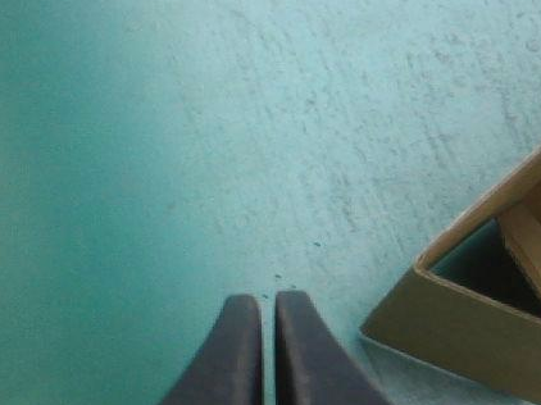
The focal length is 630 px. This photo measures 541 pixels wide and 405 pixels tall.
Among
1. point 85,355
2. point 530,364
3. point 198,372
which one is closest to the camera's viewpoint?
point 198,372

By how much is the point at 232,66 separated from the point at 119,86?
0.07 meters

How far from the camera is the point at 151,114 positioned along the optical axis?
404mm

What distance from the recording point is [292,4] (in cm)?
42.6

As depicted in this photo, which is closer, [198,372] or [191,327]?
[198,372]

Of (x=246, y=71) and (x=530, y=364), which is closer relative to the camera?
(x=530, y=364)

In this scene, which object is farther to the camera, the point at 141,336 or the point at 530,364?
the point at 141,336

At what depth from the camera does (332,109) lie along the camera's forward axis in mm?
402

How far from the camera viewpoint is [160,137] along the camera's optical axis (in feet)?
1.31

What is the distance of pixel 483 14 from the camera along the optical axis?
0.42 meters

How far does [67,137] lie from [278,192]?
0.14 metres

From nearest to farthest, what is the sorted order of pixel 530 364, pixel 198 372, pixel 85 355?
pixel 198 372 < pixel 530 364 < pixel 85 355

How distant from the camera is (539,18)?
0.42 metres

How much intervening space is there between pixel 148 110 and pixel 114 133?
26 millimetres

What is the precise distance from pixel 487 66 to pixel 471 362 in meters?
0.19

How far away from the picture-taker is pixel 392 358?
0.36 m

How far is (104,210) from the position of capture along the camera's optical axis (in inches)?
15.17

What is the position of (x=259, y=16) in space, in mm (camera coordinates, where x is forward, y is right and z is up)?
(424, -7, 127)

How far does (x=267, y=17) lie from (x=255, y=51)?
0.03 metres

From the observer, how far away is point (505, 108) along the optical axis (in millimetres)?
400

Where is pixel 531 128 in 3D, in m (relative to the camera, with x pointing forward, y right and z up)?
(0.396, 0.161, 0.046)

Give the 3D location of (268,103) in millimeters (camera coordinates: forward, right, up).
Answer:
(405, -1, 64)

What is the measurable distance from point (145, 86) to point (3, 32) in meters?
0.11
